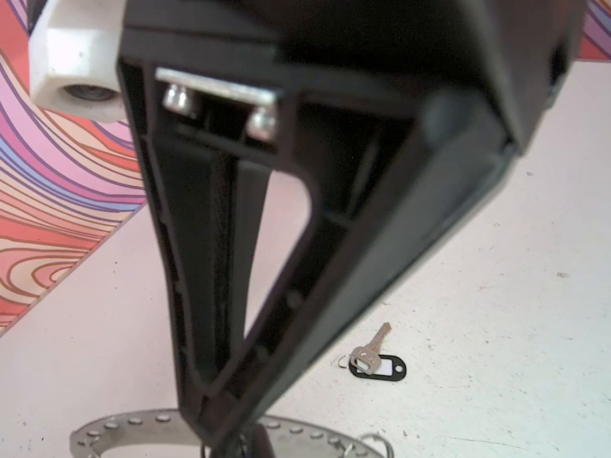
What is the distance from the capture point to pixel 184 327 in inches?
3.25

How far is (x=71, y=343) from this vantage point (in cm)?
43.0

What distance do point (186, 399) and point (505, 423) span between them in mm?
300

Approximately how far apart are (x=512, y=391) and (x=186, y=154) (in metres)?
0.336

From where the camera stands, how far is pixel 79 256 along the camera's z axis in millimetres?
558

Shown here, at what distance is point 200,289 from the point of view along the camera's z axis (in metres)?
0.080

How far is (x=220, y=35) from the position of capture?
0.182 ft

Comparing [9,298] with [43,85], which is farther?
[9,298]

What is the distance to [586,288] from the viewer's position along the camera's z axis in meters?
0.362

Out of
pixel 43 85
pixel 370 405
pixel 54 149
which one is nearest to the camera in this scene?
pixel 43 85

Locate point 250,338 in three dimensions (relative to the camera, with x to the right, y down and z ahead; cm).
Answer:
(-1.1, 2.0, 6.9)

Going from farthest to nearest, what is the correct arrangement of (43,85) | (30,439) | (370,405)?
(30,439) → (370,405) → (43,85)

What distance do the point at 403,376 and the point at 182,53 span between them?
331 millimetres

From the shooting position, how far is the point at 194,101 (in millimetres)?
64

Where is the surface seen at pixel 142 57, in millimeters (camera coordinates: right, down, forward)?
(-30, -30, 63)

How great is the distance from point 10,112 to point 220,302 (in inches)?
21.22

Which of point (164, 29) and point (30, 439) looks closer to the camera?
point (164, 29)

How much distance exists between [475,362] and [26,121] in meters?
0.596

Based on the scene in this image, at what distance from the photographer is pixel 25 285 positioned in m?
0.503

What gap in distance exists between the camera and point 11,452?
35.1cm

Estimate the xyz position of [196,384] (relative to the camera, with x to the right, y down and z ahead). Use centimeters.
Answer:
(-2.6, 3.4, 8.1)

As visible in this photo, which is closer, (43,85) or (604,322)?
(43,85)

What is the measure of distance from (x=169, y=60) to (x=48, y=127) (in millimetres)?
552
